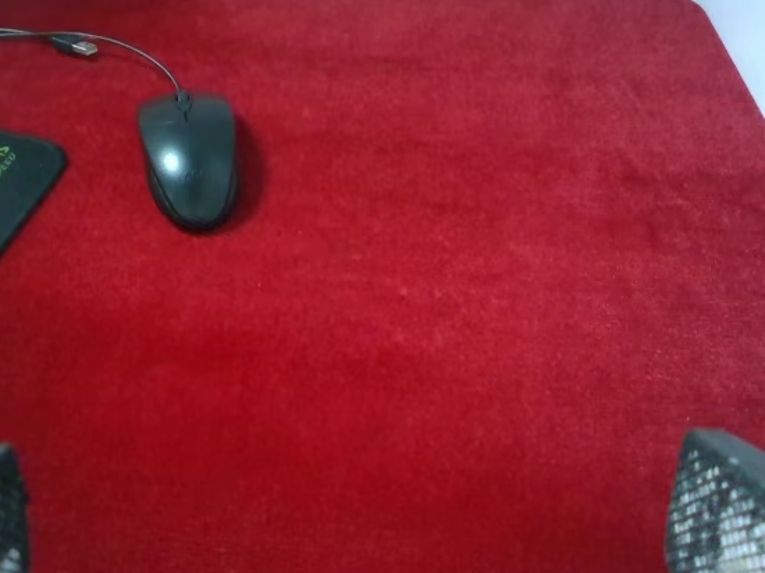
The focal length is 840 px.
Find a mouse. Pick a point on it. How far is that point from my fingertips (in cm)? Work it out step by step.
Where the fingertips would meet: pixel (340, 492), depth ≈ 12.0 cm
Mouse: pixel (188, 128), depth ≈ 48.6 cm
Forward = object depth - fingertip depth = 48.6 - 12.0 = 36.6 cm
Right of the fingertips ≈ -7.9 cm
Down from the fingertips ≈ -11.7 cm
Straight-line distance = √(forward² + right² + down²) = √(36.6² + (-7.9)² + (-11.7)²) = 39.2 cm
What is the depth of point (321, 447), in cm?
39.8
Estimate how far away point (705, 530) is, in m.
0.12
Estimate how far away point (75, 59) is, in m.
0.59
